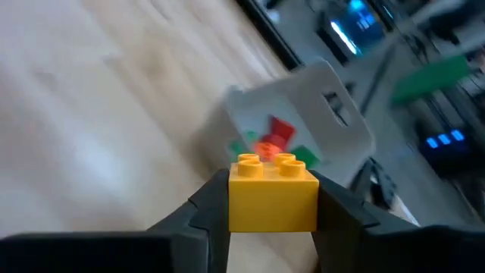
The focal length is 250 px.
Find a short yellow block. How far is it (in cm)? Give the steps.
Pixel: (273, 192)
Edge pixels: (229, 190), (318, 190)
Apparent size = 318 - 229 = 89 px
True size ≈ 3.2 cm
Depth = focal length · true size / apparent size = 250 · 3.2 / 89 = 9.0 cm
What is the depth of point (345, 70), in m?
2.47
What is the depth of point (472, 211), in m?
2.92
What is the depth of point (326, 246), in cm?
8.3
